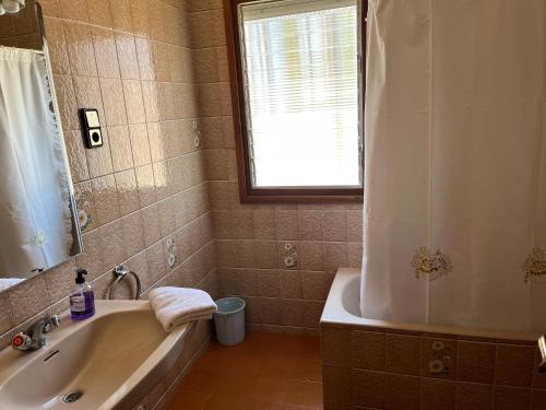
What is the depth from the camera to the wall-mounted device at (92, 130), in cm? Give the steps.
Edges: (87, 108), (95, 148)
Real size across the view: about 16.6 cm
Size in pixels = sqrt((95 - 87)^2 + (148 - 108)^2) = 41 px
Focal length: about 400 px
Distance from the camera = focal length * real size / size in pixels = 400 * 16.6 / 41 = 162.0 cm
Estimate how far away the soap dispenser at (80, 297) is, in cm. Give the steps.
Edges: (79, 268), (82, 320)
Real size across the view: about 18.8 cm
Size in pixels = sqrt((82 - 79)^2 + (320 - 268)^2) = 52 px
Distance from the camera = focal length * real size / size in pixels = 400 * 18.8 / 52 = 144.6 cm
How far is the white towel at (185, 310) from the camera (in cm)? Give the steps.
Edges: (149, 304), (216, 305)
Real size across the view: about 23.5 cm
Size in pixels = sqrt((216 - 149)^2 + (305 - 304)^2) = 67 px
Distance from the camera = focal length * real size / size in pixels = 400 * 23.5 / 67 = 140.3 cm
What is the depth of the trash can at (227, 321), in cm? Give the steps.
Edges: (229, 297), (228, 346)
Real size across the view: about 32.1 cm
Size in pixels = sqrt((229 - 228)^2 + (346 - 297)^2) = 49 px
Distance from the camera = focal length * real size / size in pixels = 400 * 32.1 / 49 = 262.0 cm
